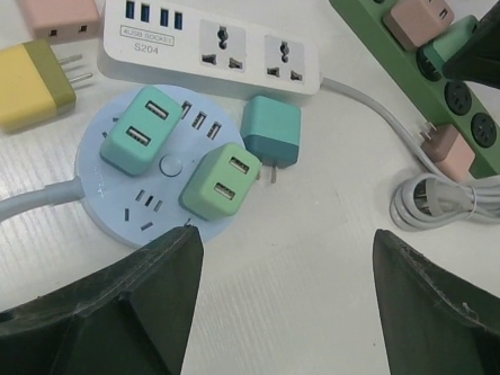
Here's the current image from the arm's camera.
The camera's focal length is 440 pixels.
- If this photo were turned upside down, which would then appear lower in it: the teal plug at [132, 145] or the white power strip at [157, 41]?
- The white power strip
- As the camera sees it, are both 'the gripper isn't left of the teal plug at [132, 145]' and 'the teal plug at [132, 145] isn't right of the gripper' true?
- Yes
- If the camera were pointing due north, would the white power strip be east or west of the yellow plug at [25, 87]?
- East
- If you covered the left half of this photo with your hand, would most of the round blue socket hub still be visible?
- No
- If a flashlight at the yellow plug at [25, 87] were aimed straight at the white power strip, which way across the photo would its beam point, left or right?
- Right
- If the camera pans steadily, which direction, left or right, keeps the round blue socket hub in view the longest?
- Left
